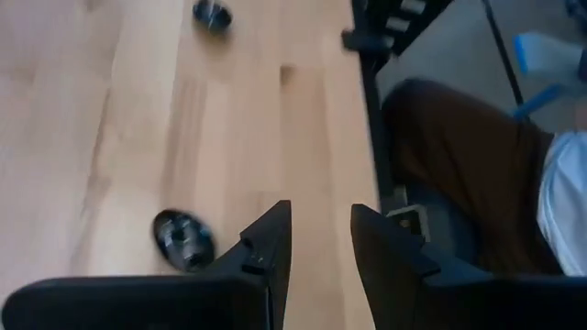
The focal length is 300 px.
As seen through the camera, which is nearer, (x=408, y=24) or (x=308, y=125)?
(x=308, y=125)

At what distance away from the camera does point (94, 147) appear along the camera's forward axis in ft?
0.700

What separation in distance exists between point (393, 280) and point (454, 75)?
186.7cm

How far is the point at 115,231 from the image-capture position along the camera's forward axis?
200mm

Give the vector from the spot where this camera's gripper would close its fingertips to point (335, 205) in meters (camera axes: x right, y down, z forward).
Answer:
(0.024, 0.014, 0.153)

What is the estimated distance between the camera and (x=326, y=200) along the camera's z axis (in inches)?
10.29

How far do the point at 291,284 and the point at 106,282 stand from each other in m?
0.207

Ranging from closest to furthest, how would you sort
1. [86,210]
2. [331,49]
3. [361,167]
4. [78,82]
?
[86,210] → [78,82] → [361,167] → [331,49]

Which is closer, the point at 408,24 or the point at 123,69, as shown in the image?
the point at 123,69

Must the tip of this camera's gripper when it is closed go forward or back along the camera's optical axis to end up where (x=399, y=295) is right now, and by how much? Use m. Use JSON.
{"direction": "back", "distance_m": 0.040}

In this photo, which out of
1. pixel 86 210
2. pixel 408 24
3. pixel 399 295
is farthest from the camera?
pixel 408 24

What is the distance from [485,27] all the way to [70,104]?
2375 mm

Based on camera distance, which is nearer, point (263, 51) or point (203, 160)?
point (203, 160)

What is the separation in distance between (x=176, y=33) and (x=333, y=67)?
0.514 ft

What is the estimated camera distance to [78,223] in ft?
0.640

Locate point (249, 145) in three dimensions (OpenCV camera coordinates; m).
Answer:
(-0.040, -0.019, 0.255)

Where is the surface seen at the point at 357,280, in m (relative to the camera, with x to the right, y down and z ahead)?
(0.051, 0.094, 0.245)

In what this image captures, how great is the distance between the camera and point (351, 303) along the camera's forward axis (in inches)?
9.35

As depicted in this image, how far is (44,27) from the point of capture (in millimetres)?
230

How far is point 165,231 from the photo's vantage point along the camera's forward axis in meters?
0.201

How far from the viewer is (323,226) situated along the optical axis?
25.2 centimetres

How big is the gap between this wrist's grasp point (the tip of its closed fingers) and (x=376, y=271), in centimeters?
3.2

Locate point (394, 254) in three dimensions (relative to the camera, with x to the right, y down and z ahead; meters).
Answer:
(0.024, 0.021, 0.071)

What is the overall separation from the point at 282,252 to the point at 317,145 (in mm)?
202

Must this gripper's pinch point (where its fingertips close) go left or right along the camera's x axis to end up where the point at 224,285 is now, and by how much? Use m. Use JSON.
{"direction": "left", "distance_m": 0.019}

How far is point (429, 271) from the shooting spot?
0.061m

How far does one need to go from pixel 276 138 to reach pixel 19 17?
0.714ft
